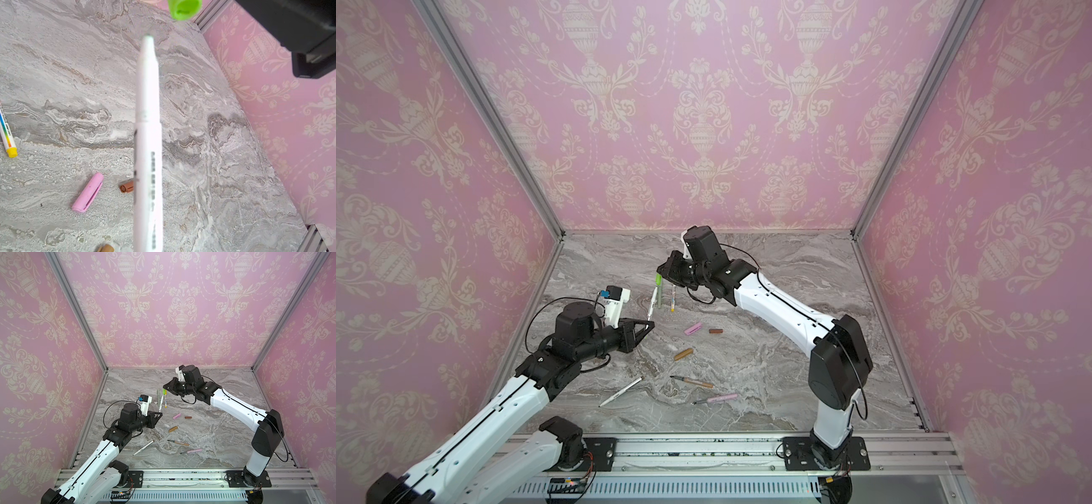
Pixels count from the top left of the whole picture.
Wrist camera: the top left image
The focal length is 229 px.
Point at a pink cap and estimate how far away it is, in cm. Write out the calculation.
Pixel: (88, 192)
Endpoints: (77, 211), (102, 174)
Size in pixels = √((102 - 77)² + (211 - 174)²) = 45 px
Real size ≈ 5.7 cm
Depth = focal length × real size / size in pixels = 229 × 5.7 / 45 = 29.0 cm
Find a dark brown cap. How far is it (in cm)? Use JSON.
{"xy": [127, 186], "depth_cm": 32.9}
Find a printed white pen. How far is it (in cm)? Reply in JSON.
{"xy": [145, 156], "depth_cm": 8.0}
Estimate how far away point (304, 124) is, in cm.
66.7
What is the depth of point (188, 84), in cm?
57.6
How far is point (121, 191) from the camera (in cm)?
33.0
